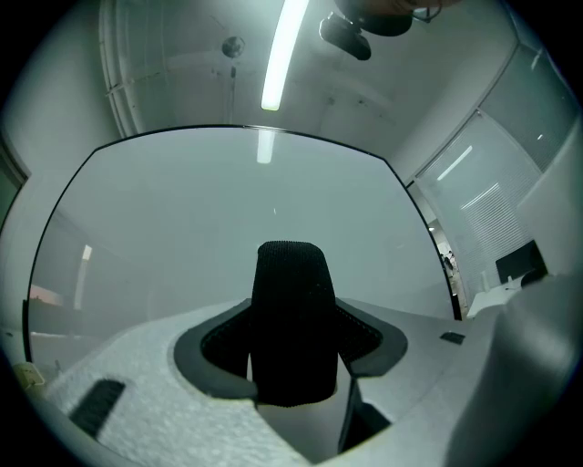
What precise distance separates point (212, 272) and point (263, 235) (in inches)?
3.12

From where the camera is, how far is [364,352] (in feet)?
0.201

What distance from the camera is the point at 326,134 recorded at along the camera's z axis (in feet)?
6.888

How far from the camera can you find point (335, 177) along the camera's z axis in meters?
0.297

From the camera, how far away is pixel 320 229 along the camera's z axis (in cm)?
21.3

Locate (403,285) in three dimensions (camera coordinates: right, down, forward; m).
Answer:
(0.205, 0.096, 0.205)

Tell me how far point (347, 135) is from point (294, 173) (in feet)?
8.834

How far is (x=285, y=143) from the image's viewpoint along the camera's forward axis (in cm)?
32.2

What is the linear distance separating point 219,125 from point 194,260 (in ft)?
1.301

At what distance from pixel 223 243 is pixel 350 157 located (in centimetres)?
42.9

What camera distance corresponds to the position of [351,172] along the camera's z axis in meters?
0.331

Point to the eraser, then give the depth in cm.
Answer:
(292, 310), 9.2 cm

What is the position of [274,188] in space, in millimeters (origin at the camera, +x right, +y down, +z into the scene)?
(-30, -78, 232)

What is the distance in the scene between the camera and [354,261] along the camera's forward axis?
20.2cm

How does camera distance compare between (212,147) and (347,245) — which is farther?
(212,147)

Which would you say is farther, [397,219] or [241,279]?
[397,219]

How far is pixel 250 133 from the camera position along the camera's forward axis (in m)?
0.315

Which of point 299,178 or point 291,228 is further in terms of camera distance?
point 299,178
